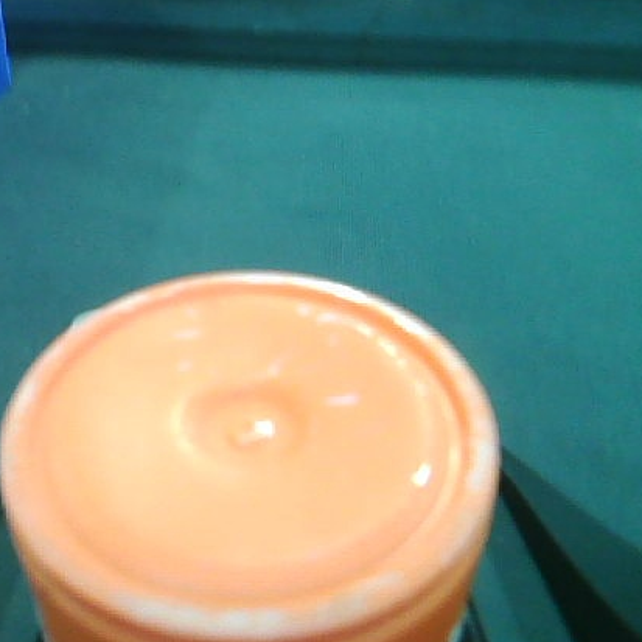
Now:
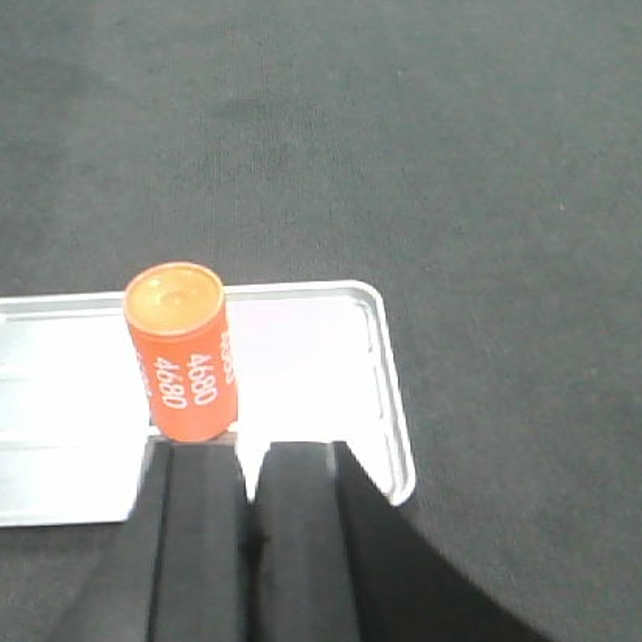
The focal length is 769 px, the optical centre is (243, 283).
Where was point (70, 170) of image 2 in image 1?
[165, 237]
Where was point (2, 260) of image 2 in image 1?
[104, 291]
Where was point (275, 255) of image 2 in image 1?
hidden
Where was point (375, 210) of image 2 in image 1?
[409, 294]
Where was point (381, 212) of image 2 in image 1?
[414, 296]
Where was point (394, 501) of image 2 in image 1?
hidden
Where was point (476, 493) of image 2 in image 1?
hidden
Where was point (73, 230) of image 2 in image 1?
[163, 279]
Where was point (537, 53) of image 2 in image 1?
[559, 201]
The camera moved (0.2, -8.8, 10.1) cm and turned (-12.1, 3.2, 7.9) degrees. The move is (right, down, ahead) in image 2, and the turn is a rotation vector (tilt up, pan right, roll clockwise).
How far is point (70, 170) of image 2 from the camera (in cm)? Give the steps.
Same point in image 1: (165, 237)
Lens distortion: small
With the camera's turn undone = (165, 237) rotated by (12.1, -3.2, -7.9) degrees = (100, 84)
Parallax in y = 84 - 170 = -86 px
Pixels from centre = 84 - 283 = -199 px
Depth = (focal length · move down - pixels from centre · move ahead) / parallax = (769 · (-8.8) - (-199) · 10.1) / (-86) = (-6767.2 - (-2009.9)) / (-86) = -4757.3 / (-86) = 55.3 cm
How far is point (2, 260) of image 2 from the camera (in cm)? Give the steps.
Same point in image 1: (104, 291)
Lens distortion: small
With the camera's turn undone = (104, 291) rotated by (12.1, -3.2, -7.9) degrees = (47, 149)
Parallax in y = 149 - 260 = -111 px
Pixels from centre = 149 - 283 = -134 px
Depth = (focal length · move down - pixels from centre · move ahead) / parallax = (769 · (-8.8) - (-134) · 10.1) / (-111) = (-6767.2 - (-1353.4)) / (-111) = -5413.8 / (-111) = 48.8 cm
